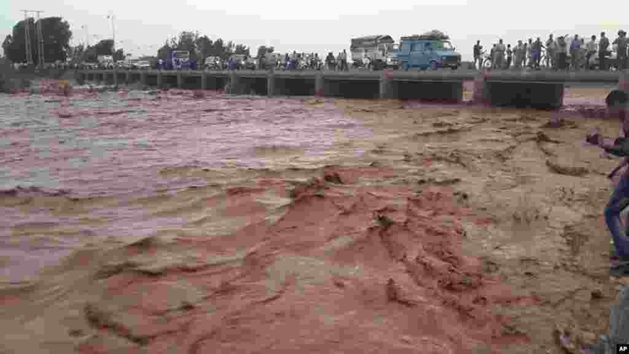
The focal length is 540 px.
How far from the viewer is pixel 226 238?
627 centimetres

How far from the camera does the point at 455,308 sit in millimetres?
4383

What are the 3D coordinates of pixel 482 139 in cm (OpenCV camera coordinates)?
(459, -102, 1478)

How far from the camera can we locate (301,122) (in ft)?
67.6

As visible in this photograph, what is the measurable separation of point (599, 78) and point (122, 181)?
1743cm

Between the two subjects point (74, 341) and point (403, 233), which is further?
point (403, 233)

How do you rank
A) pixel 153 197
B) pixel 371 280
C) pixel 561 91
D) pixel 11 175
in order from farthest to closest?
1. pixel 561 91
2. pixel 11 175
3. pixel 153 197
4. pixel 371 280

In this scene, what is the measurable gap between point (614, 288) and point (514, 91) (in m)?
23.0

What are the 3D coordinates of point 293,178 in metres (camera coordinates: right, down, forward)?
(-0.36, 0.03, 9.59)

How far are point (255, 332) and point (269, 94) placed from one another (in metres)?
37.4

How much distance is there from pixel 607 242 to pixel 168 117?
1940cm

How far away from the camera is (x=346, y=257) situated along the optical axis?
556cm

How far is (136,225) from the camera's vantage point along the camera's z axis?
6.77 m

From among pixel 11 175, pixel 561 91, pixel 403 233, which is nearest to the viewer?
pixel 403 233

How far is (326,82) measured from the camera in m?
36.6

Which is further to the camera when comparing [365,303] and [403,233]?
[403,233]

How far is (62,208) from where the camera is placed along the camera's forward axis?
7590 millimetres

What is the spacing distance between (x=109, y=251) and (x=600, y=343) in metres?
4.69

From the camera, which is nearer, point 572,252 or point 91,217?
point 572,252

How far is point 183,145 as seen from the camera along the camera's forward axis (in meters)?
14.2

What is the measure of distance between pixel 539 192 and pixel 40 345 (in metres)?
7.20

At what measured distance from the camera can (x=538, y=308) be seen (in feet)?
14.4

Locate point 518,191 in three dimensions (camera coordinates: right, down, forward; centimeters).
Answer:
(323, 23, 857)
